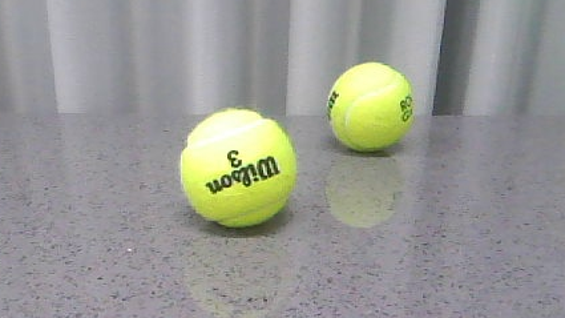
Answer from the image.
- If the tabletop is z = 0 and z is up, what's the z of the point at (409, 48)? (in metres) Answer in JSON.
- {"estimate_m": 0.058}
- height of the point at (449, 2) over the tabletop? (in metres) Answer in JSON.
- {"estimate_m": 0.098}
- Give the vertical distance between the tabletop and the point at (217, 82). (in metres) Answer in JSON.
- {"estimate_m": 0.030}
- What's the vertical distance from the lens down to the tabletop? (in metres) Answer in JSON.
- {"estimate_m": 0.156}
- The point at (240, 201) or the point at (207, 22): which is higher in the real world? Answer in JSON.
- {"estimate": "point at (207, 22)"}
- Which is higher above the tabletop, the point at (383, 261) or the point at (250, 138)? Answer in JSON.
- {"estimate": "point at (250, 138)"}
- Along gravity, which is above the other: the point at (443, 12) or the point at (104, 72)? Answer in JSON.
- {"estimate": "point at (443, 12)"}
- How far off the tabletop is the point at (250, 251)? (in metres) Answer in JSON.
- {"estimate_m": 0.000}
